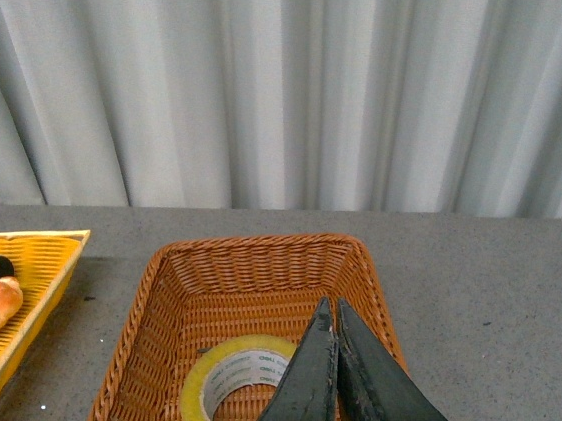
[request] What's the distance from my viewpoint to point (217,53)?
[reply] Estimated at 21.6in.
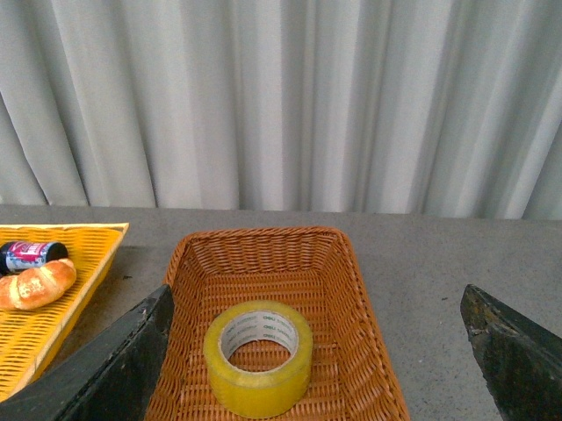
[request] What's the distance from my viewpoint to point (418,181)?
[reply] Estimated at 27.0in.
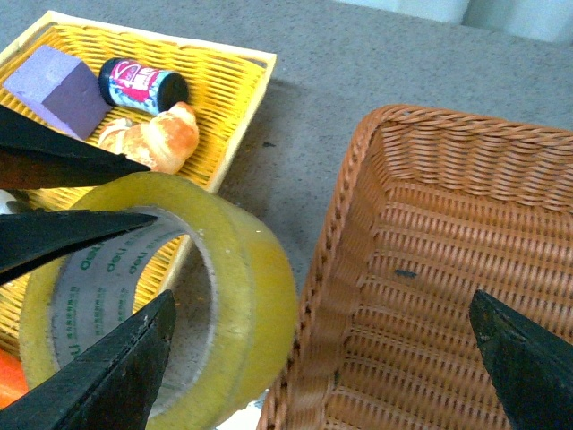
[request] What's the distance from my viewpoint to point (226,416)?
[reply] Estimated at 4.7in.
